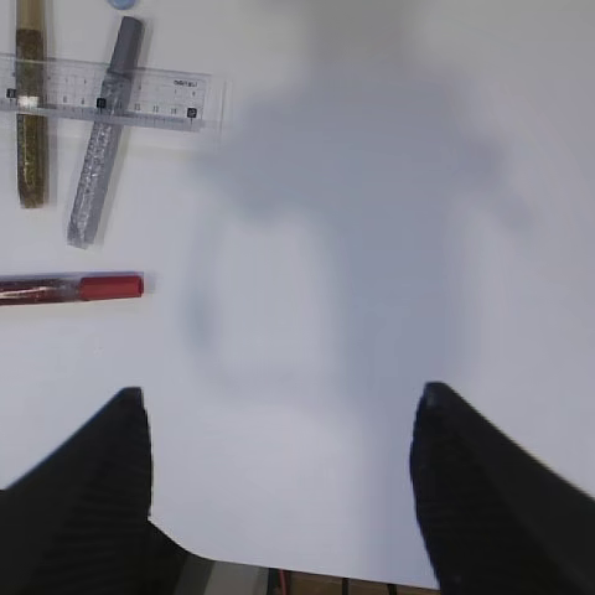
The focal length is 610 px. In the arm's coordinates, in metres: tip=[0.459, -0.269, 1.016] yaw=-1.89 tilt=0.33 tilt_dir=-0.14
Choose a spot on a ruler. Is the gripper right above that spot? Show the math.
Ruler: at (67, 87)
Where the gripper would land: (297, 278)
Error right in the image ≈ -0.129 m
Error up in the image ≈ 0.109 m
Image right, in the arm's axes = (cos(yaw), sin(yaw)) = (cos(-1.89), sin(-1.89)) = (-0.314, -0.949)
Image up, in the arm's axes = (-sin(yaw), cos(yaw)) = (0.949, -0.314)
Move = error right * image right + error up * image up = -0.129 * (-0.314, -0.949) + 0.109 * (0.949, -0.314) = (0.144, 0.088) m
Goal = tip + move = (0.459, -0.269) + (0.144, 0.088) = (0.603, -0.181) m
Distance to move = sqrt(0.144^2 + 0.088^2) = 0.169 m
Lined up (within 0.02 m)? 0.169 >= 0.02, so no
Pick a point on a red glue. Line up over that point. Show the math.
Red glue: at (29, 289)
Where the gripper would land: (297, 278)
Error right in the image ≈ -0.151 m
Error up in the image ≈ -0.005 m
Image right, in the arm's axes = (cos(yaw), sin(yaw)) = (cos(-1.89), sin(-1.89)) = (-0.314, -0.949)
Image up, in the arm's axes = (-sin(yaw), cos(yaw)) = (0.949, -0.314)
Move = error right * image right + error up * image up = -0.151 * (-0.314, -0.949) + (-0.005) * (0.949, -0.314) = (0.043, 0.145) m
Goal = tip + move = (0.459, -0.269) + (0.043, 0.145) = (0.502, -0.124) m
Distance to move = sqrt(0.043^2 + 0.145^2) = 0.151 m
Lined up before moving (within 0.02 m)? 0.151 >= 0.02, so no
